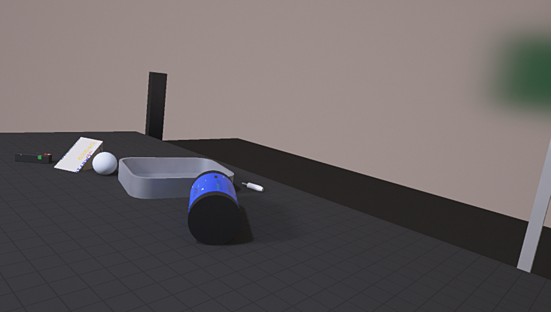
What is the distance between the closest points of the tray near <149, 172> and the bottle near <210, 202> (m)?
0.016 m
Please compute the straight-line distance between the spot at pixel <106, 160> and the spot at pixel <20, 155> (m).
0.163 m
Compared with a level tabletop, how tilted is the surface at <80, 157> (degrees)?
37°
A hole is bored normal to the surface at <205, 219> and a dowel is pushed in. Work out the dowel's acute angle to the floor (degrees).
0°
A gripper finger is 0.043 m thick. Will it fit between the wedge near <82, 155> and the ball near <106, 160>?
nope
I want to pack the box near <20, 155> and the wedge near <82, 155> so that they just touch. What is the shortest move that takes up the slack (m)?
0.022 m
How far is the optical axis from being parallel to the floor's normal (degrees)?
79°
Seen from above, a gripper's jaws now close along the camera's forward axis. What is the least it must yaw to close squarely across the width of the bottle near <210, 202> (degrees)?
80°
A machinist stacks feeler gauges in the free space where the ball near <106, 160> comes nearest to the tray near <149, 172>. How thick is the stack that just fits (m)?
0.008 m
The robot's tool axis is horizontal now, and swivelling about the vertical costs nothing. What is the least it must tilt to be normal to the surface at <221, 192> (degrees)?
79°
